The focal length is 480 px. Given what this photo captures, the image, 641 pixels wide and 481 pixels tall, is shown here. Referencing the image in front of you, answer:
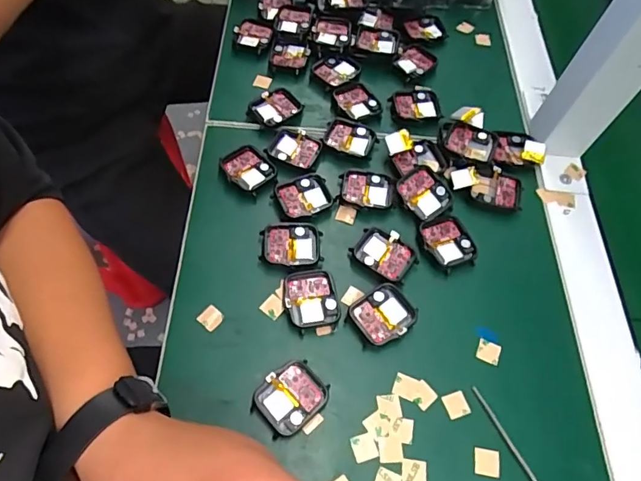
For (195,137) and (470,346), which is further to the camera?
(195,137)

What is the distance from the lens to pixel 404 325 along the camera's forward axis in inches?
13.70

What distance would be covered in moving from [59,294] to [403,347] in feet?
0.784

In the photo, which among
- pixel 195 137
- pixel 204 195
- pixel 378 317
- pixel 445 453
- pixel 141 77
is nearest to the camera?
pixel 445 453

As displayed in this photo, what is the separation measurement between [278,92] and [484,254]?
235mm

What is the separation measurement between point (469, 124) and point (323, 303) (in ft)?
0.697

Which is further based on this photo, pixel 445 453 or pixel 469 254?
pixel 469 254

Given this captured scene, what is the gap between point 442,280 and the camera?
381mm

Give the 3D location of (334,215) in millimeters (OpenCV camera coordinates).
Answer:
(11, -21, 408)

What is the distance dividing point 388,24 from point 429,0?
67 mm

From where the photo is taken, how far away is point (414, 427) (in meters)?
0.324

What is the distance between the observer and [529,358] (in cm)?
35.2

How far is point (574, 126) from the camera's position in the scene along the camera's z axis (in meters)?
0.419

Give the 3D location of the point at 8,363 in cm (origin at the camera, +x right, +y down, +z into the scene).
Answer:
(-15.7, 6.2, 23.4)

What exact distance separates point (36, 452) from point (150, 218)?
433 millimetres

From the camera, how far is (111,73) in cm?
61.4

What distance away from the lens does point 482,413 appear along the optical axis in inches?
13.10

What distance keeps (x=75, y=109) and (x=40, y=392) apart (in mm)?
451

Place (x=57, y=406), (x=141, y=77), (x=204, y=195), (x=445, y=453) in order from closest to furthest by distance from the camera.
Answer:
1. (x=57, y=406)
2. (x=445, y=453)
3. (x=204, y=195)
4. (x=141, y=77)

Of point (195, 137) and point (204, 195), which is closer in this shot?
point (204, 195)

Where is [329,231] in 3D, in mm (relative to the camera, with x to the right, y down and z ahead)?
(6, -7, 398)

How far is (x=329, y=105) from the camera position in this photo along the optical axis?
460mm

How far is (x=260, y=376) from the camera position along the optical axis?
324 mm
